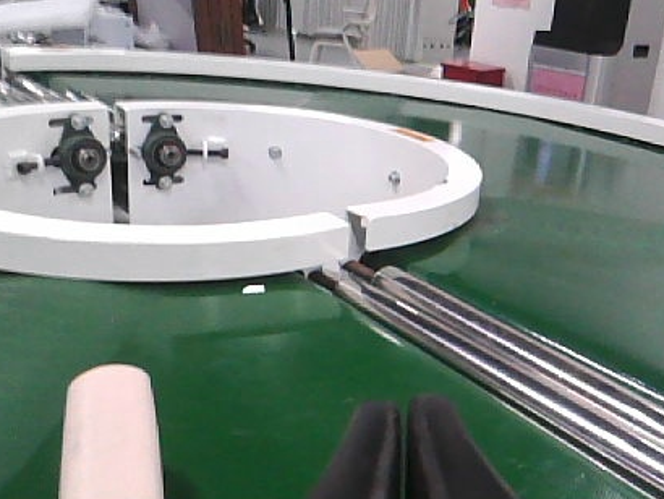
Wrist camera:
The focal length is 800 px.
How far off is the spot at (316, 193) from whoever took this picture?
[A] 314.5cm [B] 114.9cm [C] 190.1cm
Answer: [B] 114.9cm
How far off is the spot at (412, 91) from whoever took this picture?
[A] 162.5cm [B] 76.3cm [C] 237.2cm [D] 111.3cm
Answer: [A] 162.5cm
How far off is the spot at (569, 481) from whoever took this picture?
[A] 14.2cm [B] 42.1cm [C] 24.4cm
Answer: [B] 42.1cm
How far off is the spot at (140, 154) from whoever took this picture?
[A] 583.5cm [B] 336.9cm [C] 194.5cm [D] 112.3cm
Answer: [D] 112.3cm
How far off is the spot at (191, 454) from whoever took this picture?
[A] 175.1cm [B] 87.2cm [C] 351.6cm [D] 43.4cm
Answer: [D] 43.4cm
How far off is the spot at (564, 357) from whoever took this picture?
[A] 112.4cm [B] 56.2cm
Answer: [B] 56.2cm
